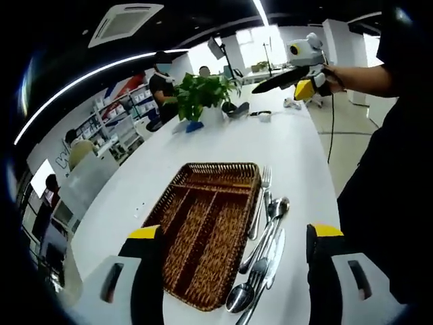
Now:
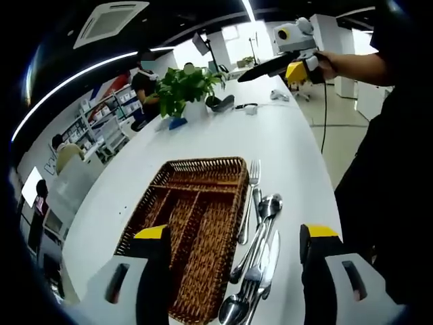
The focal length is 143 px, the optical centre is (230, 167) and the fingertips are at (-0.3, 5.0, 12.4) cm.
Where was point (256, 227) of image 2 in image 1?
[265, 225]
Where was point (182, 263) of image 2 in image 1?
[197, 254]
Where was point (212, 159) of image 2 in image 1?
[229, 163]
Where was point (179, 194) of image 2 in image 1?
[197, 194]
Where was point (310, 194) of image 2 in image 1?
[314, 199]
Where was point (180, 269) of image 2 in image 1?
[195, 260]
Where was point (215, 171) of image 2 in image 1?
[231, 174]
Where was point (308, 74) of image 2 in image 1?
[315, 90]
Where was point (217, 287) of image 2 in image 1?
[228, 275]
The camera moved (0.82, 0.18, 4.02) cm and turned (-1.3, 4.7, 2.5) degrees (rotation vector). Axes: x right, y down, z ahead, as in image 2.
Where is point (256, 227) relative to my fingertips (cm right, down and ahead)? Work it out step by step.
In image 1: (265, 225)
Lens distortion: small
Without the rotation = (265, 225) rotated by (1.3, -4.7, -2.5) degrees = (255, 219)
Disparity in y = 219 - 227 = -8 px, too small to triangulate
Depth ≈ 24.8 cm
Right of the camera ≈ 4.9 cm
Down from the camera ≈ 11.2 cm
Offset = (right, down, depth) - fingertips = (4.9, 11.2, 24.8) - (-0.3, 5.0, 12.4) = (5.2, 6.2, 12.4) cm
Would closing now pinch that exact spot? no
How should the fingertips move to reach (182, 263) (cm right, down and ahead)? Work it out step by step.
In image 1: (197, 254)
Lens distortion: too large to triangulate
Depth ≈ 20.9 cm
Right of the camera ≈ -8.8 cm
Down from the camera ≈ 17.8 cm
Offset = (right, down, depth) - fingertips = (-8.8, 17.8, 20.9) - (-0.3, 5.0, 12.4) = (-8.5, 12.8, 8.5) cm
Would closing now pinch that exact spot? no
